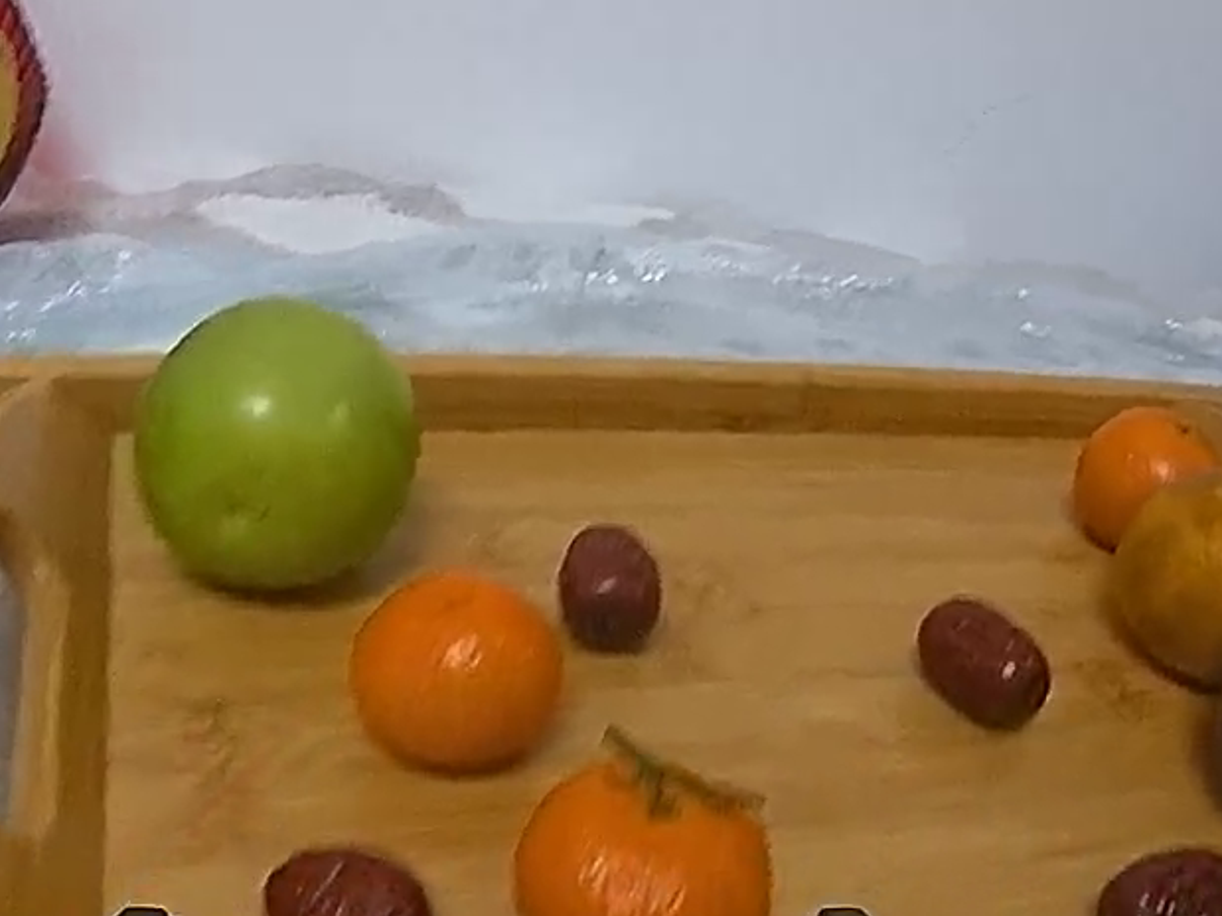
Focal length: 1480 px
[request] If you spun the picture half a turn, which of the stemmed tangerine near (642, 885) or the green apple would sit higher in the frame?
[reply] the stemmed tangerine
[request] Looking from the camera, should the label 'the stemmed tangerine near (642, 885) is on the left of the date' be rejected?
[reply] yes
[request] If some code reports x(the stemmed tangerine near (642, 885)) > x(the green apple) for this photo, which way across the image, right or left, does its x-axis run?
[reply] right
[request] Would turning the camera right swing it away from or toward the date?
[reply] away from
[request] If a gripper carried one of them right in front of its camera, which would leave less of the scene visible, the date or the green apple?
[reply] the green apple
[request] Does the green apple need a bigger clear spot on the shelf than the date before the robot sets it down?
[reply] yes
